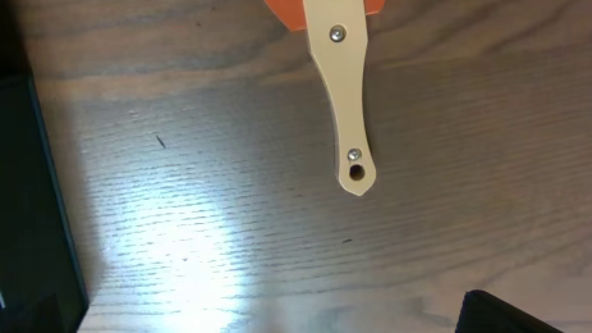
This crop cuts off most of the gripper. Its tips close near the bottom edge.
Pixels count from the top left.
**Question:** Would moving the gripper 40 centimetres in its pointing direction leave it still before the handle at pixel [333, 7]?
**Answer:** Nope

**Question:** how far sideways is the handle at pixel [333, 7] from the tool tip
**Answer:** From here, 4.1 centimetres right.

